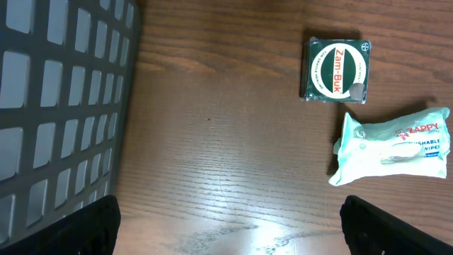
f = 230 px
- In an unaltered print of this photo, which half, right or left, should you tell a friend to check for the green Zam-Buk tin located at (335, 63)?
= right
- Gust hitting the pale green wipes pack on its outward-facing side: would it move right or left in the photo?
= left
